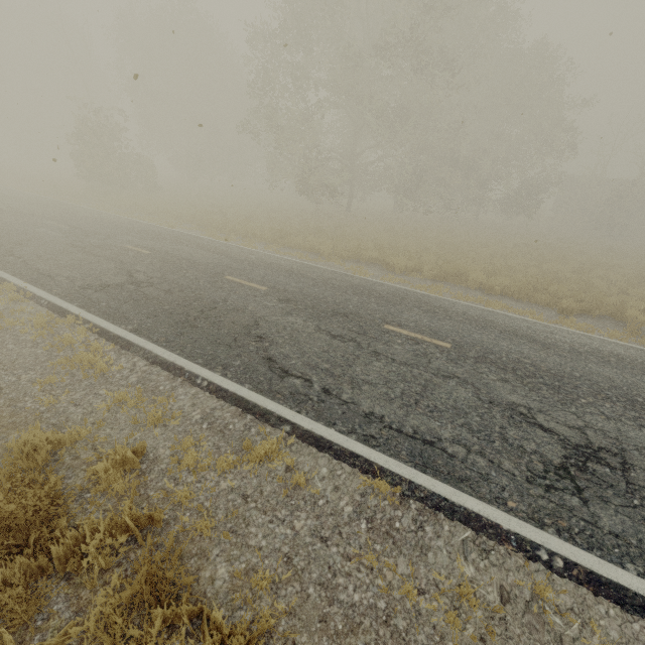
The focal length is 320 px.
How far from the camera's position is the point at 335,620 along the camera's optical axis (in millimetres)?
2771

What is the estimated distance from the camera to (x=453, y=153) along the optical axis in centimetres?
2330

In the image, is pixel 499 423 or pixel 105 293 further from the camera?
pixel 105 293

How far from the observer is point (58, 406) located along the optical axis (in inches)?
184

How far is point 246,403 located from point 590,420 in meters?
5.45

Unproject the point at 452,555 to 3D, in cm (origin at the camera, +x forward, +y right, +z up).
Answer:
(332, 133, -240)

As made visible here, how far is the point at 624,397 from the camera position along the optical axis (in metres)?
5.82

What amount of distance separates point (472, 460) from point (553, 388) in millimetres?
2817

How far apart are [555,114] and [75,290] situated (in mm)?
34694

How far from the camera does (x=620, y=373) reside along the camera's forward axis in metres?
6.66

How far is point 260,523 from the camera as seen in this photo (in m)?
3.45

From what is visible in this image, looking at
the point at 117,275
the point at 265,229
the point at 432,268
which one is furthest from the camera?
the point at 265,229

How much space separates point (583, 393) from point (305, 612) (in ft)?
19.1

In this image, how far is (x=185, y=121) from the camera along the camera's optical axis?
107 ft

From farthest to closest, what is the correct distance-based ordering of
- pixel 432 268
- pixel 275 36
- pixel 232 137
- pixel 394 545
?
pixel 232 137 → pixel 275 36 → pixel 432 268 → pixel 394 545

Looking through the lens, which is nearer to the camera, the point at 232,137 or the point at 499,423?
the point at 499,423

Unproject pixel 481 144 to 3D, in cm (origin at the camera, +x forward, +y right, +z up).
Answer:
(2648, 1304, 1461)

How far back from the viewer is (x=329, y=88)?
2095cm

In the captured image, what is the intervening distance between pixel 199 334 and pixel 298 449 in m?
3.41

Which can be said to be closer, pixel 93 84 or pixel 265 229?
pixel 265 229
